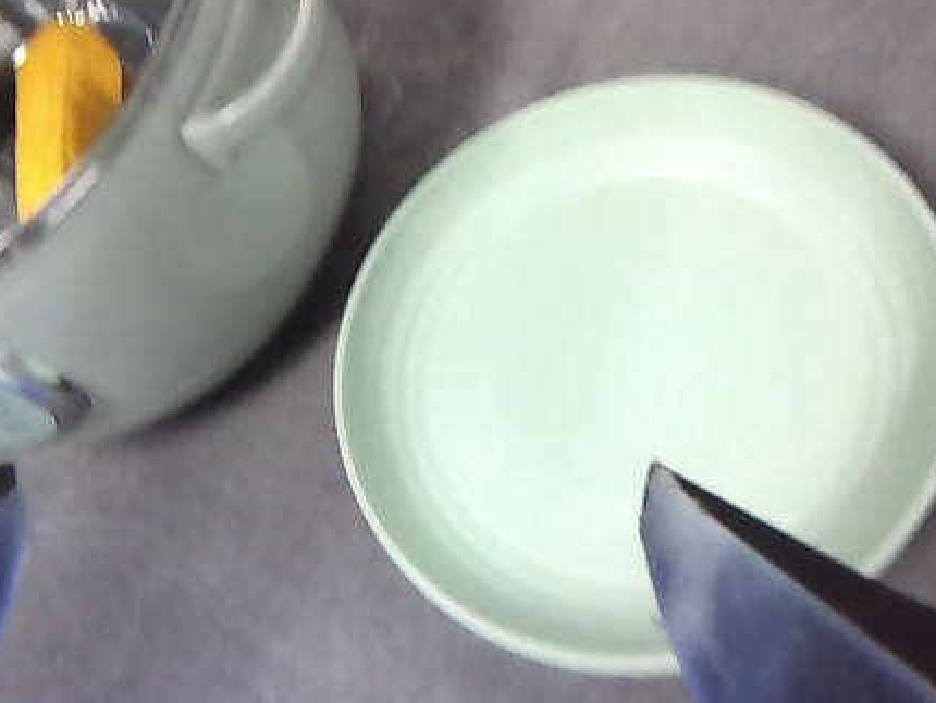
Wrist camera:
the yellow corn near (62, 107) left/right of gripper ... Left
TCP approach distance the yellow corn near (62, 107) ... 11 inches
